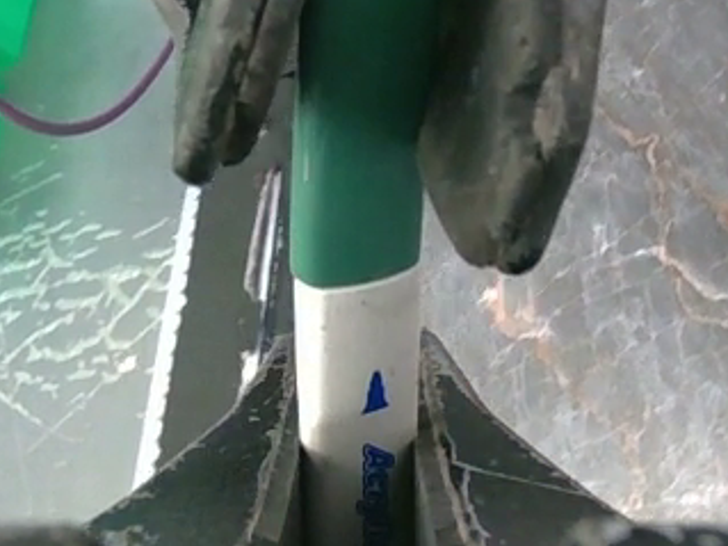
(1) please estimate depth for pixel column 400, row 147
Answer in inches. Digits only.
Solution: 3.2
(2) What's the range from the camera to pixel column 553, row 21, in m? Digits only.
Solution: 0.065
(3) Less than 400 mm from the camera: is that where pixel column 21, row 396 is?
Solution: no
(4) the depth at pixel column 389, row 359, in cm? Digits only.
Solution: 9.9
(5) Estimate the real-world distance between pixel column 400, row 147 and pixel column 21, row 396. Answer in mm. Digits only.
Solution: 477
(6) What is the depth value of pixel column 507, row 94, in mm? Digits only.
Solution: 65
